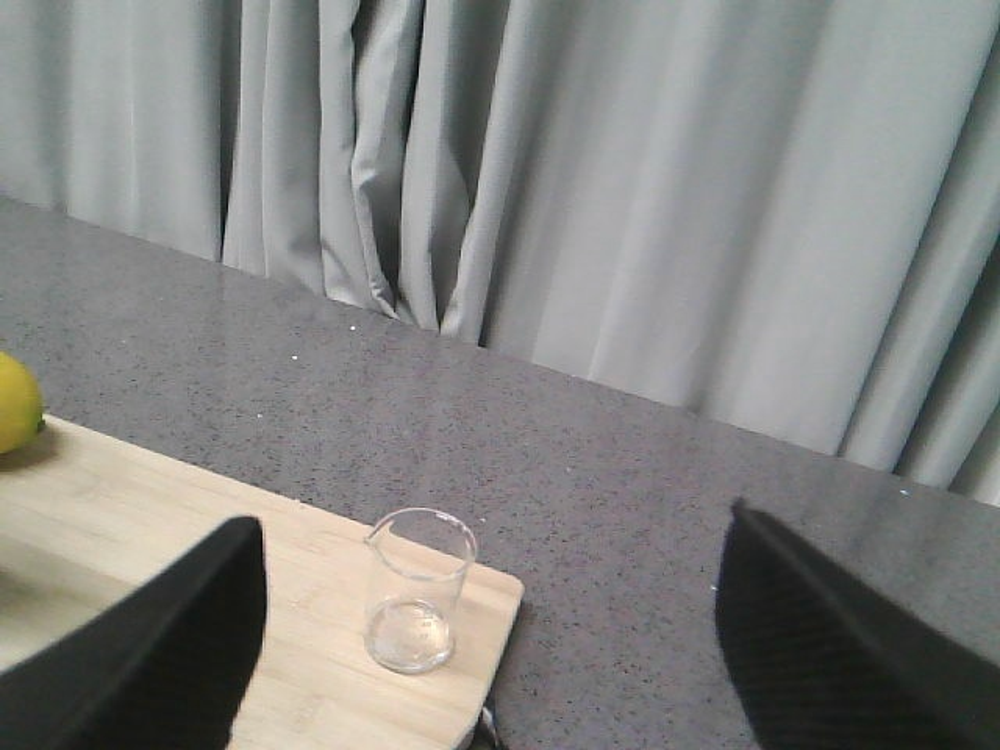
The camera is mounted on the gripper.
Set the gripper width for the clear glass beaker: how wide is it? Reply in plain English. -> Just about 4.5 cm.
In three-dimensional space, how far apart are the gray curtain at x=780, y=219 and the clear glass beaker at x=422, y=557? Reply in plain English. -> It's about 43.9 cm.
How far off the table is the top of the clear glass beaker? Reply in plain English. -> It reaches 7.7 cm.
